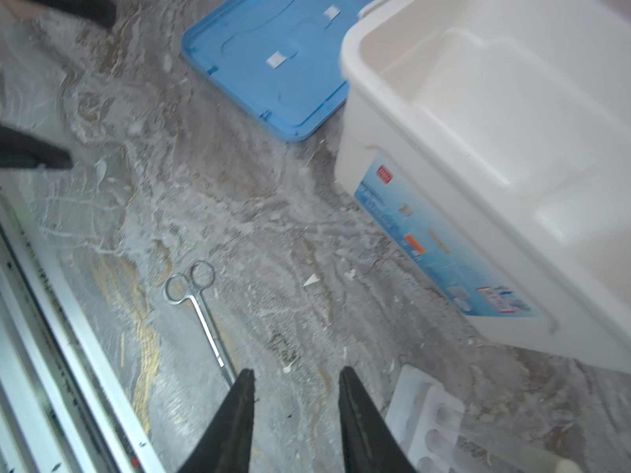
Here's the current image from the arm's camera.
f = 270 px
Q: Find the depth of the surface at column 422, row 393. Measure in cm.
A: 26.0 cm.
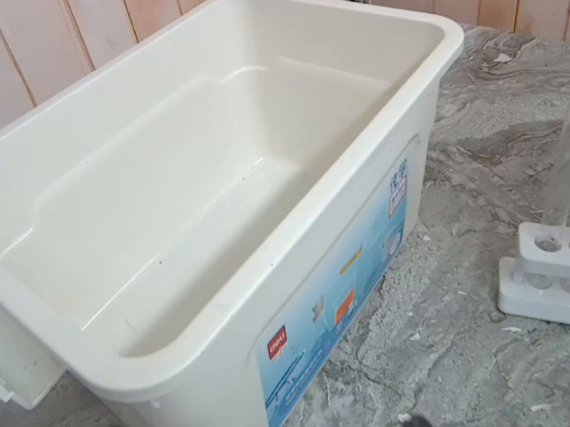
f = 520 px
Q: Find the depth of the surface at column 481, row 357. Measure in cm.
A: 38.5 cm.
